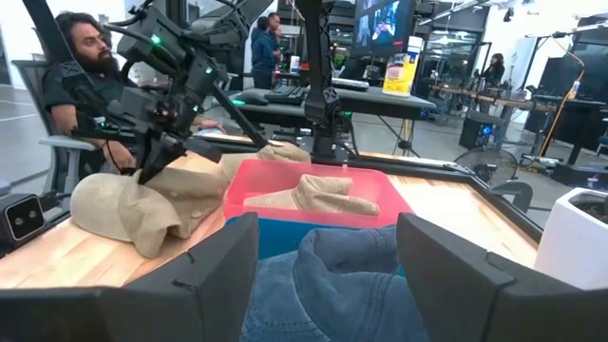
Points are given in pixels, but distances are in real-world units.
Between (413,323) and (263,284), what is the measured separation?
0.12 meters

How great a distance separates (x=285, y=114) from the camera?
1.10 m

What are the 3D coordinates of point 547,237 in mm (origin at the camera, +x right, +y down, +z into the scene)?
(250, 65, 309)

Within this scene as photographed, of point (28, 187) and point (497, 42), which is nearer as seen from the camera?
point (28, 187)

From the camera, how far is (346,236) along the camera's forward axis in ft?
0.95

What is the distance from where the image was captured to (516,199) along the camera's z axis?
2.119 ft

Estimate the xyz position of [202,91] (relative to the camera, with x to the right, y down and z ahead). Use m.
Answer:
(-0.149, -0.122, 0.459)

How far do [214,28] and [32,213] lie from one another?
0.34 m

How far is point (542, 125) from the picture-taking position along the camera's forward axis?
3.80 m

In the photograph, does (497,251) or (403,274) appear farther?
(497,251)

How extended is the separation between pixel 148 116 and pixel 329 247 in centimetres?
28.8

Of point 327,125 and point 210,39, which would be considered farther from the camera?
point 327,125

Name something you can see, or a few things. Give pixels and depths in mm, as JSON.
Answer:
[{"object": "yellow container", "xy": [404, 70], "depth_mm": 1137}, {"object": "wall screen", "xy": [385, 24], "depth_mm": 1159}]

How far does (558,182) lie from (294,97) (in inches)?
152.27

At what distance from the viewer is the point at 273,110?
1.10 meters

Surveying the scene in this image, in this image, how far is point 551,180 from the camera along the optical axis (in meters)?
3.58

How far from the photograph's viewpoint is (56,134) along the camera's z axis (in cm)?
134.7

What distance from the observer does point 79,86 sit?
729mm
